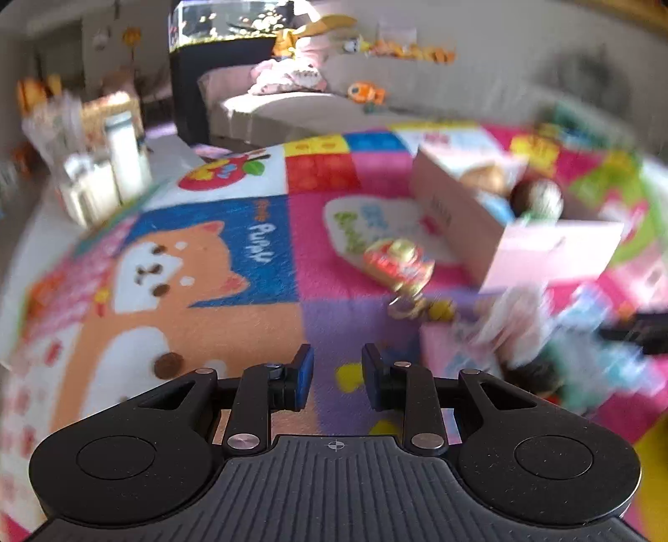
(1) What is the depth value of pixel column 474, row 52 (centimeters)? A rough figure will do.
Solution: It's 113 centimeters away.
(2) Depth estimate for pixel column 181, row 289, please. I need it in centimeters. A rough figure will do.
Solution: Somewhere near 24 centimeters.
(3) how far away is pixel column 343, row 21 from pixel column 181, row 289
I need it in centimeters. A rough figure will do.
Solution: I'd say 208 centimeters.
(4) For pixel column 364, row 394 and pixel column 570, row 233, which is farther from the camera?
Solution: Pixel column 570, row 233, I'd say.
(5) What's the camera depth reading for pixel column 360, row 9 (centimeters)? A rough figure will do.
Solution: Looks like 149 centimeters.
